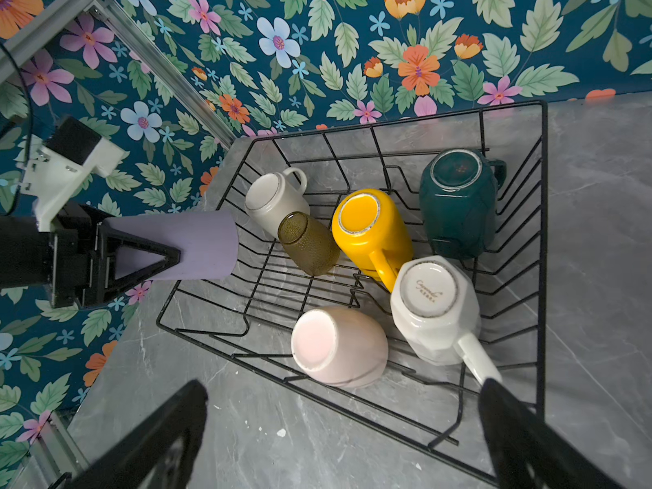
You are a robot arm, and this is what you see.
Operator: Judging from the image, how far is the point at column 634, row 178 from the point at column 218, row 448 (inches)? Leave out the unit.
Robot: 24.6
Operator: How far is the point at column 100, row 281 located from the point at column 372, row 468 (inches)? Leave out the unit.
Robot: 12.8
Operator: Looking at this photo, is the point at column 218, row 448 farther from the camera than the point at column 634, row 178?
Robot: Yep
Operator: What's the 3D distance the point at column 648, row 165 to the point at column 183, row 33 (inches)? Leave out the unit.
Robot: 31.4
